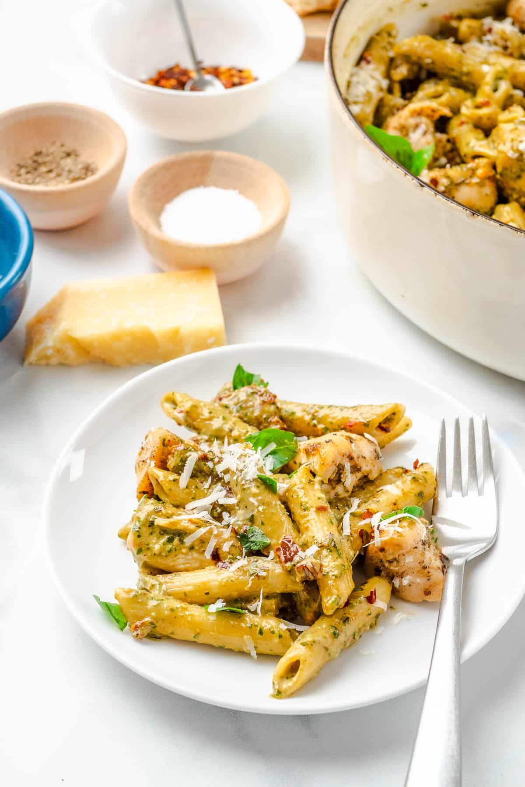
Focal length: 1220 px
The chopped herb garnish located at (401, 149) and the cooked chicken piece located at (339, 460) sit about 17.5 centimeters from each other.
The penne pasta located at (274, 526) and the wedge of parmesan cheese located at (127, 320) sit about 15.3 centimeters from each other.
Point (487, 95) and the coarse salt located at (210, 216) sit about 15.2 centimeters from each other.
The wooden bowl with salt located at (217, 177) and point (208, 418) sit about 18.8 centimeters from each other.
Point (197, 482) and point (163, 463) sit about 1.8 centimeters from each other.
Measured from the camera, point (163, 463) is 49.4 centimeters away.
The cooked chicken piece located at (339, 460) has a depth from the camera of 48.4 centimeters.
